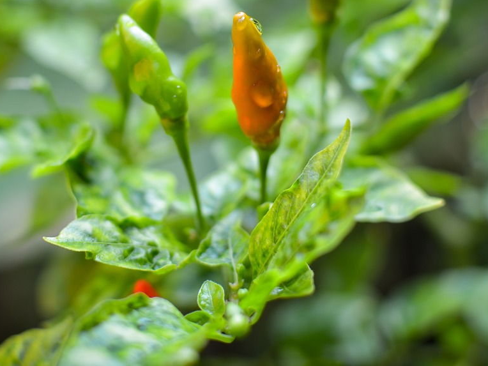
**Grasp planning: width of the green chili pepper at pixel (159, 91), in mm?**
8 mm

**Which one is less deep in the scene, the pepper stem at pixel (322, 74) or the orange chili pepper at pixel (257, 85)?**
the orange chili pepper

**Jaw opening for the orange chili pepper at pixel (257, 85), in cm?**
0.9 cm

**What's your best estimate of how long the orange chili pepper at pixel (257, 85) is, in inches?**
1.0 in

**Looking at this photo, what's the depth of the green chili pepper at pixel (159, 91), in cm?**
18.0 cm

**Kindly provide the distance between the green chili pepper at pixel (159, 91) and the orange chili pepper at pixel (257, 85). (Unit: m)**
0.017 m

